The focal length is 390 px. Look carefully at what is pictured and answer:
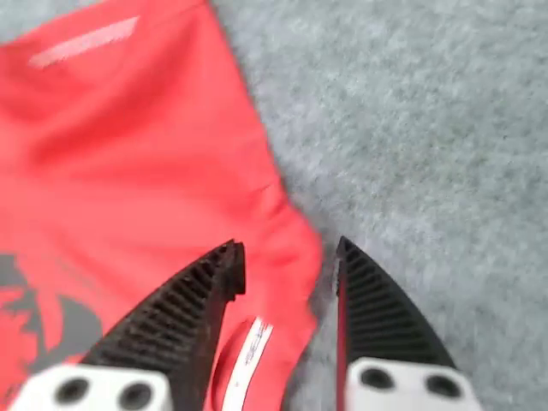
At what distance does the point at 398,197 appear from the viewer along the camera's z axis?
0.18 meters

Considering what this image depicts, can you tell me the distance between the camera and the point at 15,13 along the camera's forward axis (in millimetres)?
178

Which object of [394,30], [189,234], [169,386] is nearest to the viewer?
[169,386]

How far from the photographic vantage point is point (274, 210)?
187mm

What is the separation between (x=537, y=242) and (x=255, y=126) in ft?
0.46

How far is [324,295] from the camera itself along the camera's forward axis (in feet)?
0.64

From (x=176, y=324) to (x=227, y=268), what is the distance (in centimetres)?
2.7

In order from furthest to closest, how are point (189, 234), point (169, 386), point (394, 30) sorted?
1. point (189, 234)
2. point (394, 30)
3. point (169, 386)

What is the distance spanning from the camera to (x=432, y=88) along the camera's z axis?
16.9 centimetres

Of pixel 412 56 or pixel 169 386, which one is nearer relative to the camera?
pixel 169 386

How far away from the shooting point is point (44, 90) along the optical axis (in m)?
0.19

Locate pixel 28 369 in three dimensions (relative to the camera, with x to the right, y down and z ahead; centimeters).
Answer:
(-13.7, 9.7, 22.1)

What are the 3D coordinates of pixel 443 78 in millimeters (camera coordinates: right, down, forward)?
(75, -52, 168)

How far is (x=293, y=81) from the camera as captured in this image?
6.80 inches

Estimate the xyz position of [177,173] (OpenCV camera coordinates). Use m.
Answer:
(-0.045, -0.013, 0.191)

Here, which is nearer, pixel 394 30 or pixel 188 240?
pixel 394 30

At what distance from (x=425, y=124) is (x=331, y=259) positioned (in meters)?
0.07

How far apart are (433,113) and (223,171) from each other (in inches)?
3.91

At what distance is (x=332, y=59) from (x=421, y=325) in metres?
0.12

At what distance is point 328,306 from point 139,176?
0.12 m

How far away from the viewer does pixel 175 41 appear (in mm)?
173

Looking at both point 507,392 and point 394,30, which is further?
point 507,392

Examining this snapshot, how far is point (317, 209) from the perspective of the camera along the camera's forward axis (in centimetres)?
18.5
